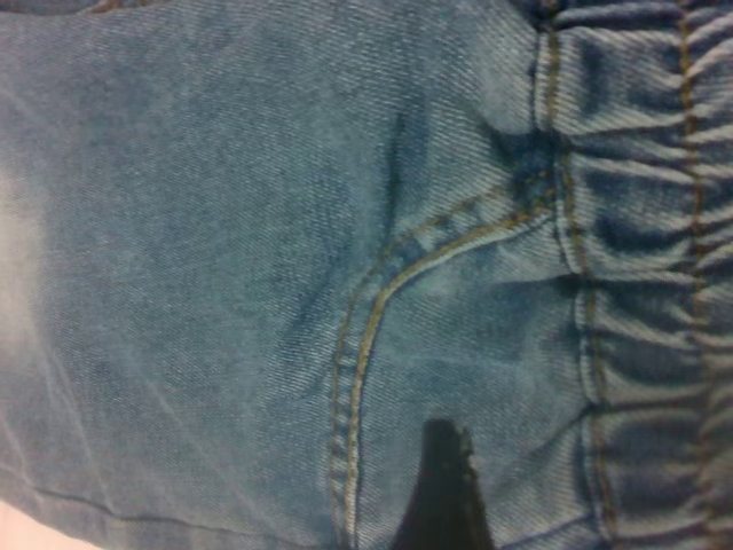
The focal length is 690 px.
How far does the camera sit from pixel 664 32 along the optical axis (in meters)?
0.121

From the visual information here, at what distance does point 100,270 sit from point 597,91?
16.6 cm

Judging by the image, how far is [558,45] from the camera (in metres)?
0.128

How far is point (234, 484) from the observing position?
20.8 centimetres

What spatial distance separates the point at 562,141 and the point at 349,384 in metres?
0.080

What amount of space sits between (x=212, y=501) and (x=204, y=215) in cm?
8.9

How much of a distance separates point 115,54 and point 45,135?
47 millimetres

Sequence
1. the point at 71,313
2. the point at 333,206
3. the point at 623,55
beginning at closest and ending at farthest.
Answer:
1. the point at 623,55
2. the point at 333,206
3. the point at 71,313

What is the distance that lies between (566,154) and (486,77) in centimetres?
2.2

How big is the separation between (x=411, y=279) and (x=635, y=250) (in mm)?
49

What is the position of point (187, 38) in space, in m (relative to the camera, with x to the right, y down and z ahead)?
(-0.046, -0.064, 0.186)

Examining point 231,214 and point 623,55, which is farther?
point 231,214

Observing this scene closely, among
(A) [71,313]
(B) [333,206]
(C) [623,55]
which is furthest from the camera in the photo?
(A) [71,313]

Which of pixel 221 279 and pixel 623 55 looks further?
pixel 221 279

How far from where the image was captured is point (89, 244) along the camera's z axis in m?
0.228

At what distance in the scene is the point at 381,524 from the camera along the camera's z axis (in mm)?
178

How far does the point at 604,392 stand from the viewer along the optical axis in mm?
139

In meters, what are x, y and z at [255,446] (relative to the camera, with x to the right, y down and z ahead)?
(-0.030, 0.047, 0.199)

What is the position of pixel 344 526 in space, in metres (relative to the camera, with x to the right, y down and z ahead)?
(-0.004, 0.065, 0.186)

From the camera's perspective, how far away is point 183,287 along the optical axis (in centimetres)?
20.6

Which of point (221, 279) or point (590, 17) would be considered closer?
point (590, 17)

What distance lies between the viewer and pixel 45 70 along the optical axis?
223 mm

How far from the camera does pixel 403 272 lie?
0.525 ft
